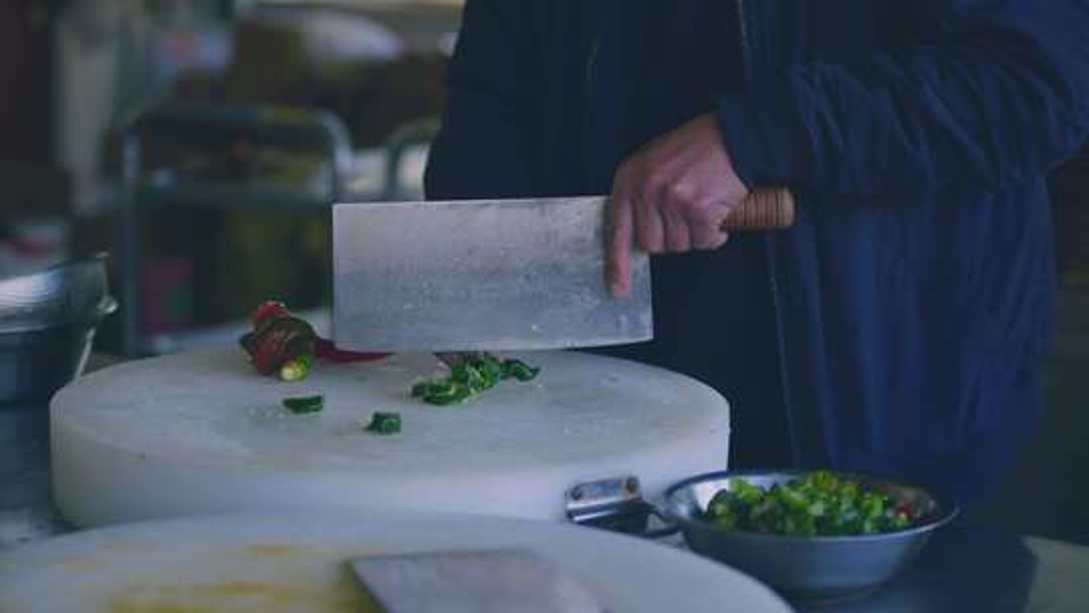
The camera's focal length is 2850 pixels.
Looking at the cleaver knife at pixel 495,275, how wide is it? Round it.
Close to 0.1 m.

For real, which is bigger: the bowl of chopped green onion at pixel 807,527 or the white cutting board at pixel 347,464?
The white cutting board is the larger one.

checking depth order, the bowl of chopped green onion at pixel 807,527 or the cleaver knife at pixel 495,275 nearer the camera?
The bowl of chopped green onion is the nearer one.

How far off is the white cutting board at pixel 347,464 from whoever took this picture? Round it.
1.8 m from the camera.

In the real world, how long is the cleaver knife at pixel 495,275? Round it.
I'd say 0.3 m.

